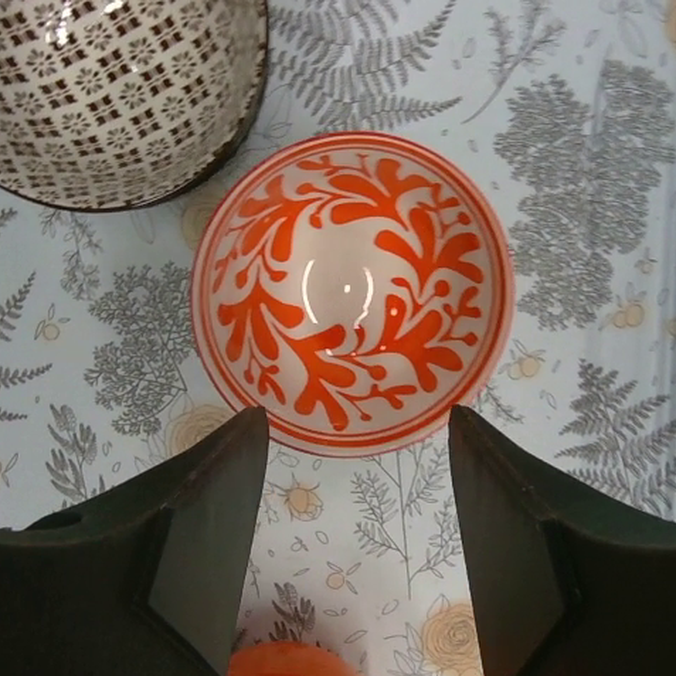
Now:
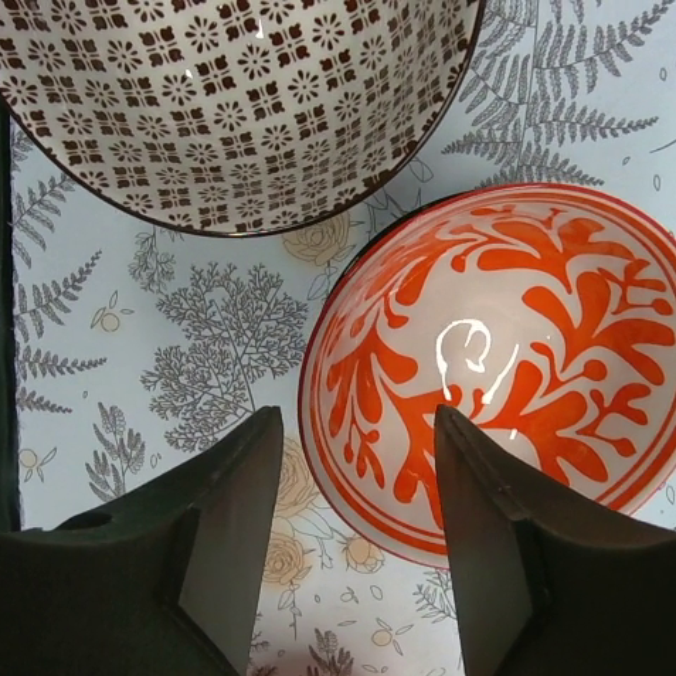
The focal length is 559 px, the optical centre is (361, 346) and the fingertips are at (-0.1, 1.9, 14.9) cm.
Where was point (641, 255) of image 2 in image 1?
[433, 180]
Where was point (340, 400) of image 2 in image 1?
[236, 337]
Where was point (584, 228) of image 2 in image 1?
[389, 168]
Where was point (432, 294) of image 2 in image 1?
[302, 250]
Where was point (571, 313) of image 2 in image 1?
[414, 247]
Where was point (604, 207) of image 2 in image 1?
[395, 146]
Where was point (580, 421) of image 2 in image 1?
[439, 331]
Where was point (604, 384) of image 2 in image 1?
[450, 297]
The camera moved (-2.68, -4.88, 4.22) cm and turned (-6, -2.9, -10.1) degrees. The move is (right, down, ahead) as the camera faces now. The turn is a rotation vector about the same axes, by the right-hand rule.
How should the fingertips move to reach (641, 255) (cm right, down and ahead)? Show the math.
In image 1: (433, 180)
Lens distortion: small
Without the rotation = (433, 180) rotated by (6, 2.9, 10.1) degrees = (500, 131)
Disparity in x = 500 - 641 = -141 px
Pixels from centre = 500 - 361 = 139 px
Depth = (focal length * move right - pixels from centre * move ahead) / disparity = (559 * (-2.68) - 139 * 4.22) / (-141) = (-1498.12 - 586.58) / (-141) = -2084.7 / (-141) = 14.8 cm
Right of the camera = (x - centre x) * depth / focal length = (641 - 361) * 14.8 / 559 = 7.4 cm
Down from the camera = (y - centre y) * depth / focal length = (255 - 346) * 14.8 / 559 = -2.4 cm
From the fingertips = (right, down, depth) - fingertips = (7.4, -2.4, 14.8) - (-0.1, 1.9, 14.9) = (7.5, -4.3, -0.1) cm
Between the fingers? no
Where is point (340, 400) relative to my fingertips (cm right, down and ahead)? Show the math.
In image 1: (236, 337)
Lens distortion: small
Without the rotation = (236, 337) rotated by (6, 2.9, 10.1) degrees = (273, 259)
Disparity in y = 259 - 400 = -141 px
Pixels from centre = 259 - 346 = -87 px
Depth = (focal length * move down - pixels from centre * move ahead) / disparity = (559 * (-4.88) - (-87) * 4.22) / (-141) = (-2727.92 - (-367.14)) / (-141) = -2360.78 / (-141) = 16.7 cm
Right of the camera = (x - centre x) * depth / focal length = (340 - 361) * 16.7 / 559 = -0.6 cm
Down from the camera = (y - centre y) * depth / focal length = (400 - 346) * 16.7 / 559 = 1.6 cm
From the fingertips = (right, down, depth) - fingertips = (-0.6, 1.6, 16.7) - (-0.1, 1.9, 14.9) = (-0.5, -0.3, 1.8) cm
Between the fingers? maybe
